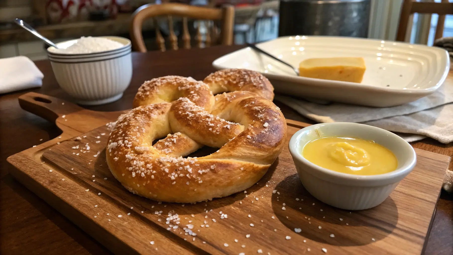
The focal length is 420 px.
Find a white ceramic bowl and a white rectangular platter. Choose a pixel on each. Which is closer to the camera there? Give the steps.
White ceramic bowl: at (349, 183), depth ≈ 31.1 cm
White rectangular platter: at (379, 77), depth ≈ 55.8 cm
Compare the depths: 31.1 < 55.8
Closer to the camera: white ceramic bowl
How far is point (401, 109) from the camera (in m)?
0.465
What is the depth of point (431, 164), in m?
0.371
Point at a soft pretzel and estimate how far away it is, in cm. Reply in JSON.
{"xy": [190, 132], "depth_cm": 37.5}
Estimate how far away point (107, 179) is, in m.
0.368
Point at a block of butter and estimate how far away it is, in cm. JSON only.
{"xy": [334, 69], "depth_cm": 51.8}
